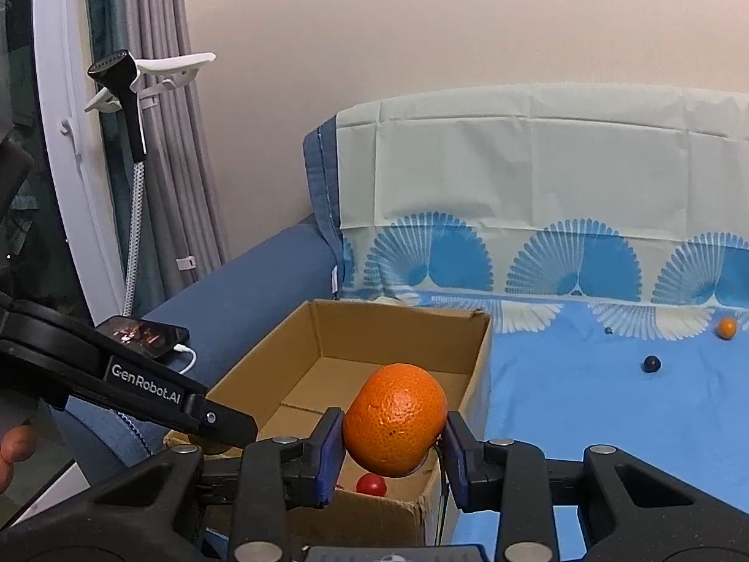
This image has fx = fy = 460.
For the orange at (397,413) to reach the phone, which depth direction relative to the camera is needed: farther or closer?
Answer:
farther
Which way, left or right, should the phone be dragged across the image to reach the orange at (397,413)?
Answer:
right
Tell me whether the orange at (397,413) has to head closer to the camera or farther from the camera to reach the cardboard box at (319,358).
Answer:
farther
